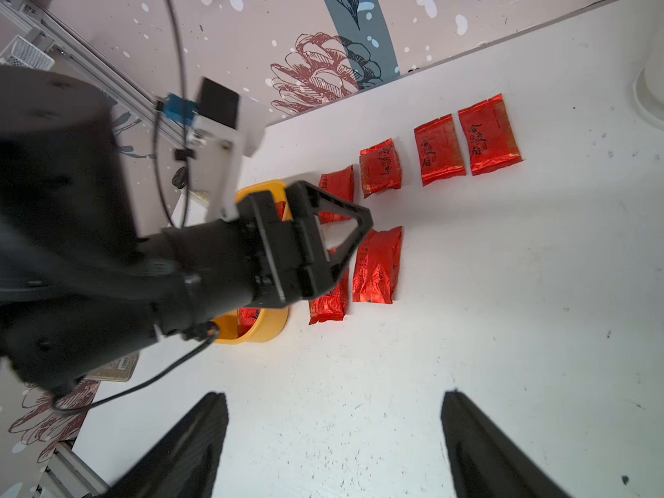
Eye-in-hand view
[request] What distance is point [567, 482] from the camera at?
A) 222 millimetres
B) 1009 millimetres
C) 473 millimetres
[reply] A)
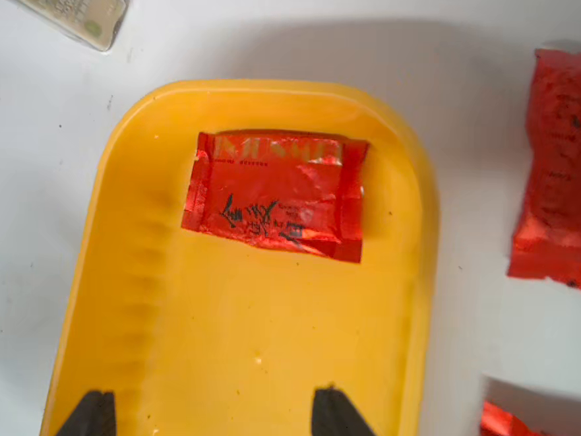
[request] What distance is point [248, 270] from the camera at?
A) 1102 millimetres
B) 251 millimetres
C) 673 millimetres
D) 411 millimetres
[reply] B)
